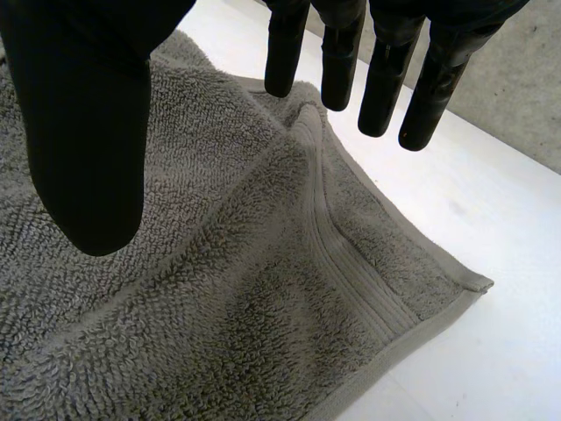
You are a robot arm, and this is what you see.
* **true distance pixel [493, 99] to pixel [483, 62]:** 2.4 in
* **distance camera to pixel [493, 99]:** 21.6 in
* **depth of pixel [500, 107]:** 21.5 in
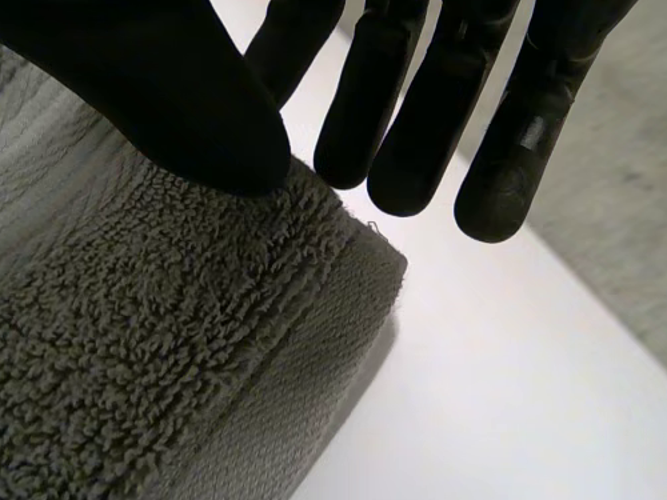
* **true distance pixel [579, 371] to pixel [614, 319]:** 6.0 in
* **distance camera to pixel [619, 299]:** 21.7 in
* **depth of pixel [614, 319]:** 21.7 in
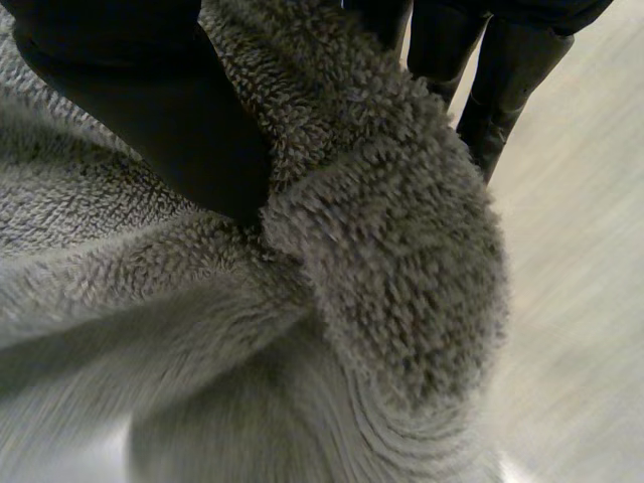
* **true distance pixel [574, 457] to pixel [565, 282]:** 8.4 in
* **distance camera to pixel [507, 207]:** 20.0 in
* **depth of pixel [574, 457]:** 18.8 in
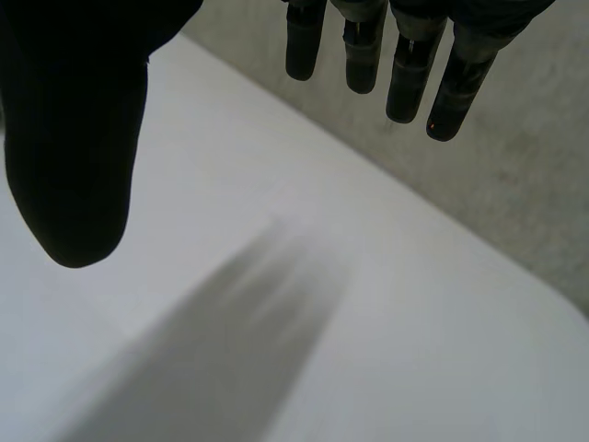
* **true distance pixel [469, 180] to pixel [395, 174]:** 4.9 in
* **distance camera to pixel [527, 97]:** 21.0 in
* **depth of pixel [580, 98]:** 20.0 in
